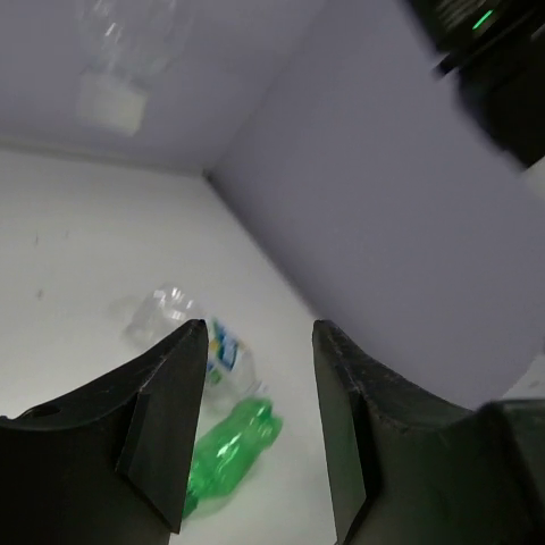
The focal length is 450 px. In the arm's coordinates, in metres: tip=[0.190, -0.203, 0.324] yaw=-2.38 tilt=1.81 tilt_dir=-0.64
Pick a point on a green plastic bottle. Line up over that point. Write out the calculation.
Green plastic bottle: at (225, 453)
Where the gripper would land: below the picture
Error right in the picture ≈ 0.145 m
Error up in the picture ≈ 0.168 m
Picture right, in the arm's axes = (cos(yaw), sin(yaw)) = (cos(-2.38), sin(-2.38)) = (-0.724, -0.690)
Picture up, in the arm's axes = (-sin(yaw), cos(yaw)) = (0.690, -0.724)
Move = error right × picture right + error up × picture up = 0.145 × (-0.724, -0.690) + 0.168 × (0.690, -0.724) = (0.011, -0.222) m
New position = tip + move = (0.190, -0.203) + (0.011, -0.222) = (0.201, -0.425) m
Length of the move = √(0.011² + (-0.222)²) = 0.222 m
Lined up to begin with (within 0.02 m)? 0.222 ≥ 0.02, so no
